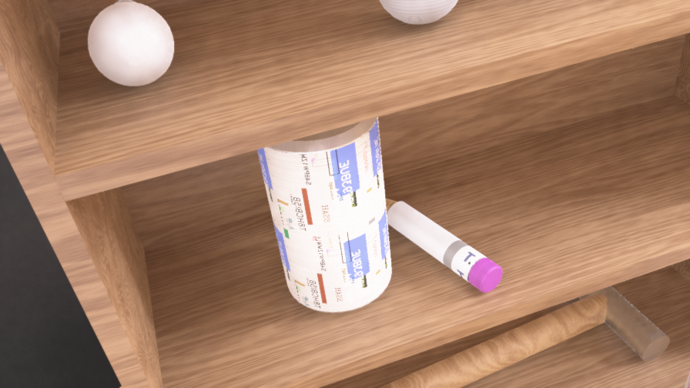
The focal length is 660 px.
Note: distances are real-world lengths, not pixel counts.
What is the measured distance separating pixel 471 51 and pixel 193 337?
0.23m

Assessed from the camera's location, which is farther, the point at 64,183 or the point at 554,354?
the point at 554,354

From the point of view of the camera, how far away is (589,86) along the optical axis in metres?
0.52

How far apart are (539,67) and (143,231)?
0.950 feet

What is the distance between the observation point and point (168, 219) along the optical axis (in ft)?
1.50

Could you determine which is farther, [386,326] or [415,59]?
[386,326]

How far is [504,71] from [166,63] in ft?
0.49

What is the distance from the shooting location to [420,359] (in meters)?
0.56

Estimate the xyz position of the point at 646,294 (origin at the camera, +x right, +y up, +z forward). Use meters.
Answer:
(0.268, -0.089, 0.591)

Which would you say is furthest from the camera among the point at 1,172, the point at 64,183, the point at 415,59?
the point at 1,172

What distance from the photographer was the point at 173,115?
27.8 centimetres

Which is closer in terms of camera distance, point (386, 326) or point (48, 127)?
point (48, 127)

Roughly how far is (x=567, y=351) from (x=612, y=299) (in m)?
0.06

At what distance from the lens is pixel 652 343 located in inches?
20.52

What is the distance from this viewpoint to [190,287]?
0.43 m

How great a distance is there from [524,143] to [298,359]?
257mm

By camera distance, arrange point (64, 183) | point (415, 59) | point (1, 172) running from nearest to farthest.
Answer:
point (64, 183) → point (415, 59) → point (1, 172)

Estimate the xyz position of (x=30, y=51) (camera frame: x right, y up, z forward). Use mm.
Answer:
(-130, 59, 273)

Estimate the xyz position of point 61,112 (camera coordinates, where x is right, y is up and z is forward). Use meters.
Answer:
(-0.125, 0.036, 0.292)

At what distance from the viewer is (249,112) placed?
0.897 feet

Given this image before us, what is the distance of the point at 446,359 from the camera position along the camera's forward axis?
0.53 metres

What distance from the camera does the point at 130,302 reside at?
0.34 m

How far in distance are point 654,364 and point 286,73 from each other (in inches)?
16.07
